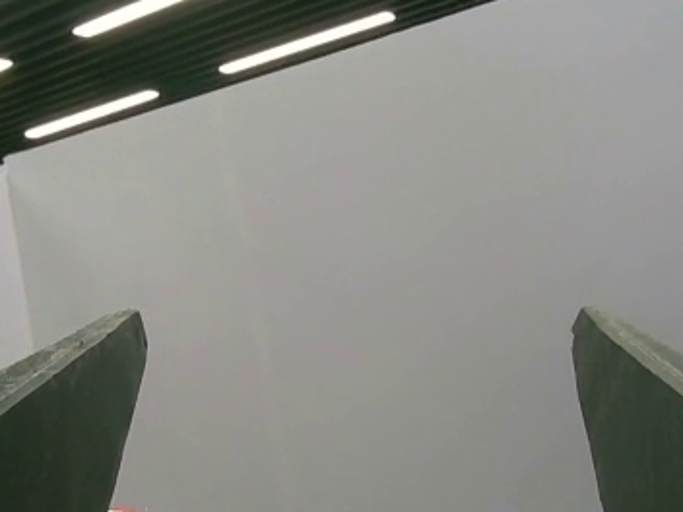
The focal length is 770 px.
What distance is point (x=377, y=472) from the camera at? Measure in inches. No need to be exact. 36in
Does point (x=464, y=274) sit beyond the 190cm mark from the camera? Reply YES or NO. NO
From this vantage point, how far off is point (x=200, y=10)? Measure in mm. 3641mm
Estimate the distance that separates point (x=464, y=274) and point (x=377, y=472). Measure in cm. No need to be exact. 26cm
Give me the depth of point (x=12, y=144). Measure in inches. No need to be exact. 189in
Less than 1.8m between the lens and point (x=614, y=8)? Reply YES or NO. YES
